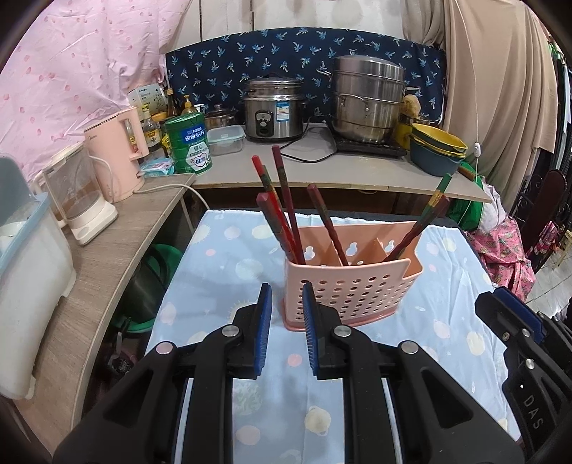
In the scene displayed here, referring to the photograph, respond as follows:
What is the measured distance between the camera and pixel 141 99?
0.70 meters

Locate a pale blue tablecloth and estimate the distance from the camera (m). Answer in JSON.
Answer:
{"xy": [222, 264], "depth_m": 0.385}

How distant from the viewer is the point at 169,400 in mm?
46

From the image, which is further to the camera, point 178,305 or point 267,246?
point 267,246

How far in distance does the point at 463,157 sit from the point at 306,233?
749 millimetres

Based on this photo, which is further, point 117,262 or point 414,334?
point 117,262

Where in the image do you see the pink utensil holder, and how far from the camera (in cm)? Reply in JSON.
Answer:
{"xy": [352, 289], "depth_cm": 23.5}

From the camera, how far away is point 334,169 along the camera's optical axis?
2.111 feet

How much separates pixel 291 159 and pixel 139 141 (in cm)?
47.7

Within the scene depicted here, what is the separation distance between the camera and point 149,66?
66.3 centimetres

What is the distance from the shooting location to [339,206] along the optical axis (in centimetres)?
73.3

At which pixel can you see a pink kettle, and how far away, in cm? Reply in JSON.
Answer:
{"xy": [116, 157], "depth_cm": 43.8}

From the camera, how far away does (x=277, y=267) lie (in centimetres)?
38.4

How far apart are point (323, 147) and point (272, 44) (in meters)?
0.58

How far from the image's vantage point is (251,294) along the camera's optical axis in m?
0.34

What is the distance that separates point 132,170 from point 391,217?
0.72m

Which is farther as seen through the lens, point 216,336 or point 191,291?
point 191,291

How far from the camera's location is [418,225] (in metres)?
0.20

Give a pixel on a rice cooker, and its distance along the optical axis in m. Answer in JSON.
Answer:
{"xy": [274, 109], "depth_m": 0.717}

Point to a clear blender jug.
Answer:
(77,195)

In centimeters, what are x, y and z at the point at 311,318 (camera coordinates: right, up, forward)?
(1.1, -3.8, 9.1)

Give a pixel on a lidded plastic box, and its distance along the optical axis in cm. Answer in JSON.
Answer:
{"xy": [226, 139], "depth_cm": 70.6}

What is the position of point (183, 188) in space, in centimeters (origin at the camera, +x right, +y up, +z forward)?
(-27.4, 11.5, 53.2)
